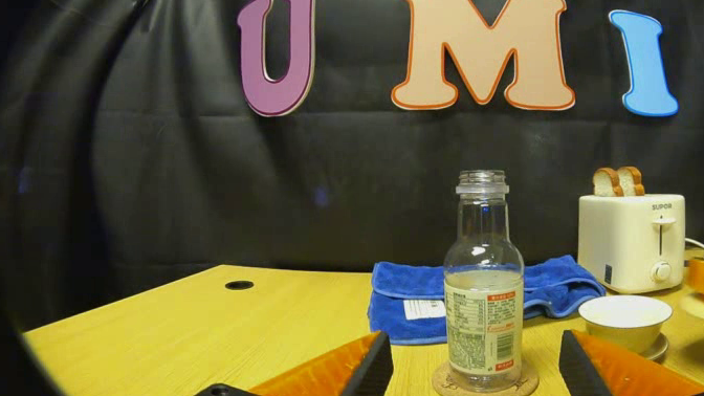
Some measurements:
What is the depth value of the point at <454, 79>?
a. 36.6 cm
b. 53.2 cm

b

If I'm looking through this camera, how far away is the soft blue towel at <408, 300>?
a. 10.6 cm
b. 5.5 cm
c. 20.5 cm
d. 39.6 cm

d

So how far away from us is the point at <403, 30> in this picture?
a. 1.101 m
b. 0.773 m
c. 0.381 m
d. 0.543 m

d

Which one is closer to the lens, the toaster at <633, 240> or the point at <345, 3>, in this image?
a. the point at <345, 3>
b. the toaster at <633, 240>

b

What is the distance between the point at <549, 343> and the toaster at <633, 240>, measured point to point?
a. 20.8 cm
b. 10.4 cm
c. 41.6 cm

a

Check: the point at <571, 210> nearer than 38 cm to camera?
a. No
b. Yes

a

